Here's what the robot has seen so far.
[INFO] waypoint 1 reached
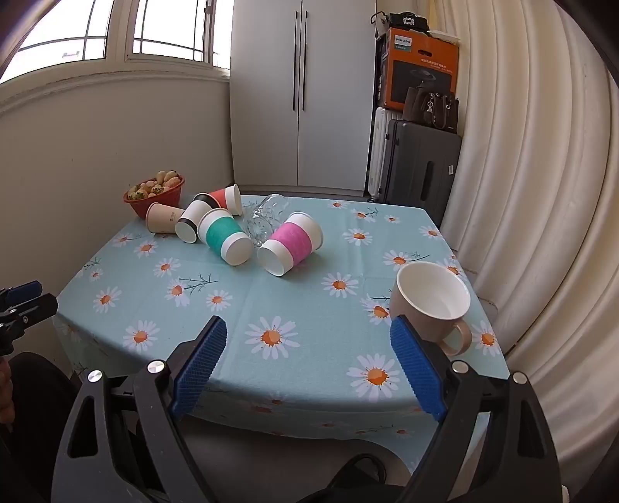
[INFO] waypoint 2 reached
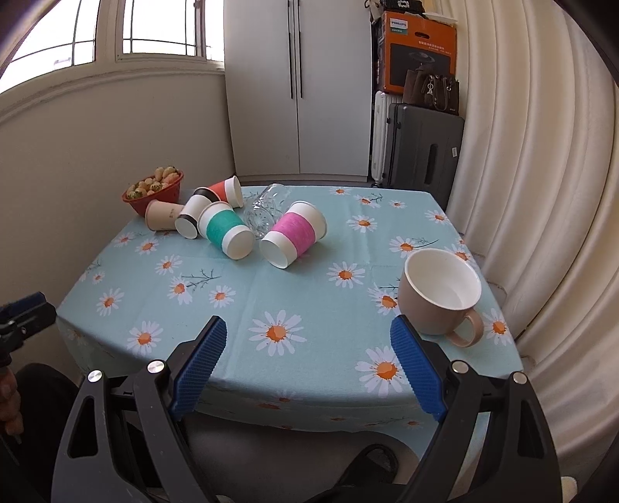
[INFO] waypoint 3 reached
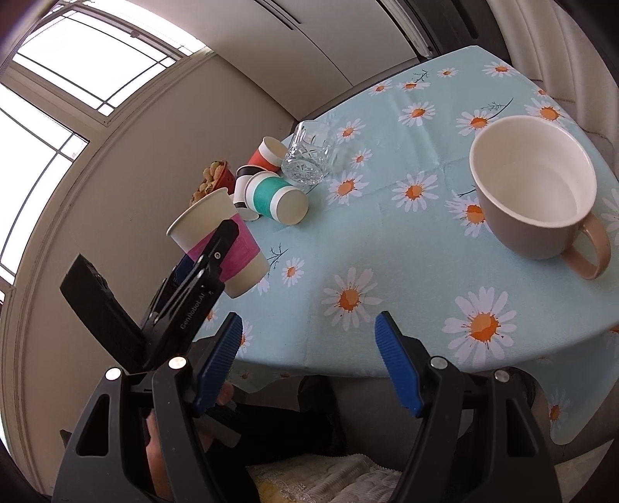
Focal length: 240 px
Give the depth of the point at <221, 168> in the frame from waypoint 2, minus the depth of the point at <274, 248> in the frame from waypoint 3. 118.2 cm.
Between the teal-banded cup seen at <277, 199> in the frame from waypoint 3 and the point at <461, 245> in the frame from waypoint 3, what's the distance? 23.2 cm.
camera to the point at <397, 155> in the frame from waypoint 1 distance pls 108.9 cm.
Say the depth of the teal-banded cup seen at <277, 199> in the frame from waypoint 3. 31.3 cm.
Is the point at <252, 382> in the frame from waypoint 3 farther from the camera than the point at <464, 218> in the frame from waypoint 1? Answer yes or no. No.
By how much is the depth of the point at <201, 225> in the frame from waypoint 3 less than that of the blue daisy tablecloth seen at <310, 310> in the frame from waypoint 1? 13.1 cm.
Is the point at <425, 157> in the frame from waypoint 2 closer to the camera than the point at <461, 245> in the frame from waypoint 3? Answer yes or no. No.
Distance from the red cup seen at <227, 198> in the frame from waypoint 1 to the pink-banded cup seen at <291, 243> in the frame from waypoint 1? 23.1 cm.
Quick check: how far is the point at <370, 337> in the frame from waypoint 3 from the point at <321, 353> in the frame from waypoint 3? 5.6 cm.
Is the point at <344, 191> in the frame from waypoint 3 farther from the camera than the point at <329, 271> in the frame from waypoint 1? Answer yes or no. No.
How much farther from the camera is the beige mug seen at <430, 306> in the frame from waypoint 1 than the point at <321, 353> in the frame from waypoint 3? 6.5 cm.
